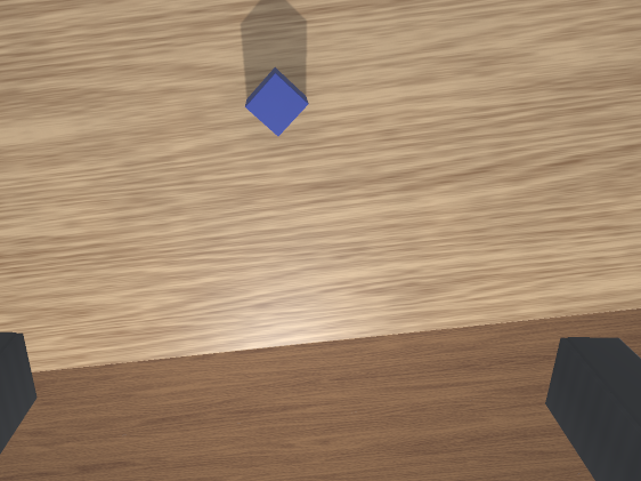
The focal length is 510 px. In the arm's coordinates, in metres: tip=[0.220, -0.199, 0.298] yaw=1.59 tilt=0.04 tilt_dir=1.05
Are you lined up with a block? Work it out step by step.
Block: at (276, 102)
Where the gripper would land: (275, 88)
Error right in the image: about 0.001 m
Error up in the image: about -0.009 m
Image right, in the arm's axes = (cos(yaw), sin(yaw)) = (cos(1.59), sin(1.59)) = (-0.019, 1.000)
Image up, in the arm's axes = (-sin(yaw), cos(yaw)) = (-1.000, -0.019)
Move = error right * image right + error up * image up = 0.001 * (-0.019, 1.000) + (-0.009) * (-1.000, -0.019) = (0.009, 0.001) m
New position = tip + move = (0.220, -0.199) + (0.009, 0.001) = (0.229, -0.198) m
Length of the move = sqrt(0.009^2 + 0.001^2) = 0.009 m
Lined up (within 0.02 m)? 0.009 < 0.02, so yes
